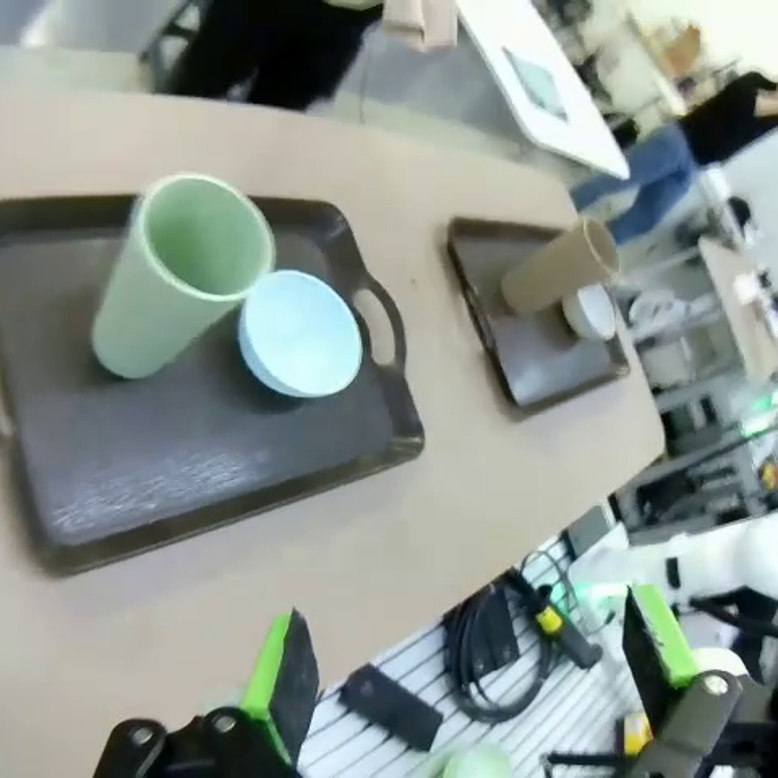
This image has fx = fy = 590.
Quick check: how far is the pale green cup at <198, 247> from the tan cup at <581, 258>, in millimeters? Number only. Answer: 501
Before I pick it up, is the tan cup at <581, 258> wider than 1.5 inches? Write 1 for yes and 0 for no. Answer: 1
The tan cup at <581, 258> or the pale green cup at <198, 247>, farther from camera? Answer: tan cup
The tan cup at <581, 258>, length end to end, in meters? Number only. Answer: 0.172
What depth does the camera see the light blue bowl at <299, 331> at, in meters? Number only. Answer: 0.481
